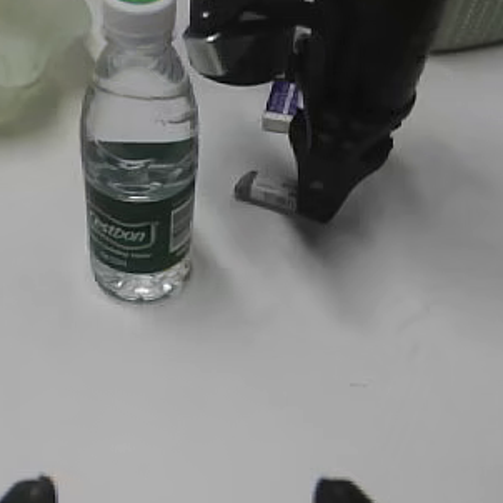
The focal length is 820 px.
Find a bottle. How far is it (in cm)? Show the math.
Pixel: (139, 107)
Opposite edges: (82, 139), (197, 139)
Span in pixels = 197 - 82 = 115 px
Real span ≈ 5.4 cm
Depth = focal length * real span / span in pixels = 820 * 5.4 / 115 = 38.5 cm
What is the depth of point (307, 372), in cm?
42.9
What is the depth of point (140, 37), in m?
0.347
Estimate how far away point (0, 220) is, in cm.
49.8
